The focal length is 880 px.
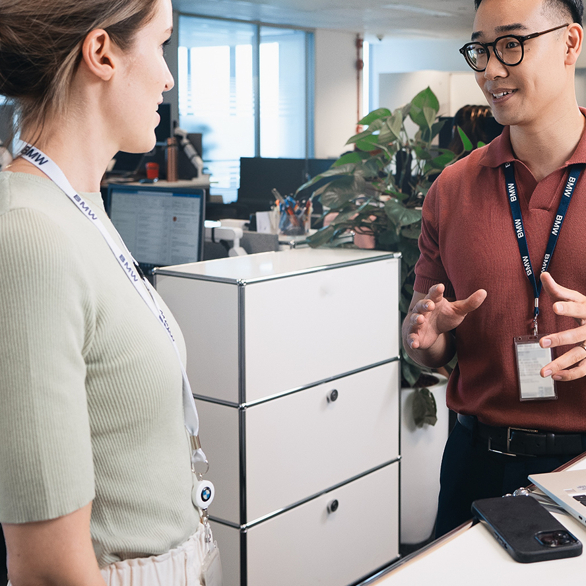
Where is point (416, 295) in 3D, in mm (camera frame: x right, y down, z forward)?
(254, 5, 1804)

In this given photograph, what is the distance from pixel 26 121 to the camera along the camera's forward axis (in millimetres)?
1002

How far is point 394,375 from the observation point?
2773 mm

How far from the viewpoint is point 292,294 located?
2382 millimetres

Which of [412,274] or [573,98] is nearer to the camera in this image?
[573,98]

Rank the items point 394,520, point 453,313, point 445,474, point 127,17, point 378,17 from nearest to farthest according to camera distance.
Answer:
point 127,17
point 453,313
point 445,474
point 394,520
point 378,17

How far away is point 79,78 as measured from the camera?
98 centimetres

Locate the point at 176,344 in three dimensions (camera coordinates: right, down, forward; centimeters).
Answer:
(-14, 6, 104)

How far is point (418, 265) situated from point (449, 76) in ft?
33.5

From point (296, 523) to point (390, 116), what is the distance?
1.36m

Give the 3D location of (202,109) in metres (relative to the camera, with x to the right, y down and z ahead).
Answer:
(-1.07, -2.16, 10.44)

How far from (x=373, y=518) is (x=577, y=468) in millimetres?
1527

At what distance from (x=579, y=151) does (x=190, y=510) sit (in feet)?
3.22

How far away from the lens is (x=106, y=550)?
0.99 m

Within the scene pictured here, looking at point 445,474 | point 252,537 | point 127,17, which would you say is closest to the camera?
point 127,17

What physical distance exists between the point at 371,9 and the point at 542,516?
30.6ft

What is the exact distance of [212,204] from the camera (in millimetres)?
6092

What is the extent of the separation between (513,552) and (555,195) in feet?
2.55

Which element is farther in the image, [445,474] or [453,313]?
[445,474]

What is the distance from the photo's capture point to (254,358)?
7.56 feet

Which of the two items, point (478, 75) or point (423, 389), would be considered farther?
point (423, 389)

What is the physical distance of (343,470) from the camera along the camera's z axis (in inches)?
104

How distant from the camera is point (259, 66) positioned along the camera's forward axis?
11129mm
